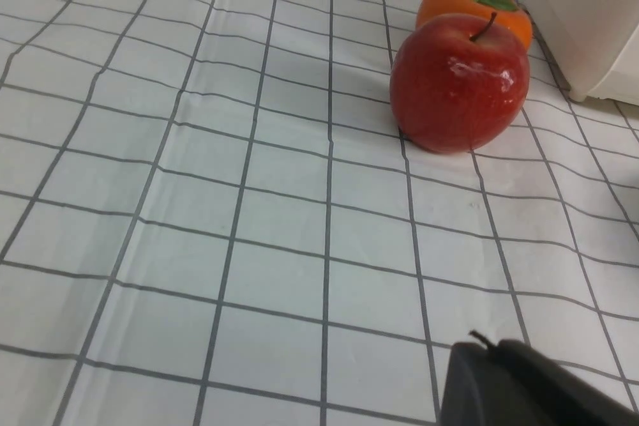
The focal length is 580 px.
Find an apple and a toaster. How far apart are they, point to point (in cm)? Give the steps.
Apple: pixel (458, 83), depth ≈ 29.3 cm
Toaster: pixel (611, 51), depth ≈ 39.5 cm
Offset in the image plane ≈ 14.8 cm
Depth offset = 39.5 - 29.3 = 10.2 cm
Distance = √(offset in the image plane² + depth offset²) = √(14.8² + 10.2²) = 18.0 cm
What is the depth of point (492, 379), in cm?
9.8
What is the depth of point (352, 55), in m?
0.414
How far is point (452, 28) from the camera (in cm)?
29.8
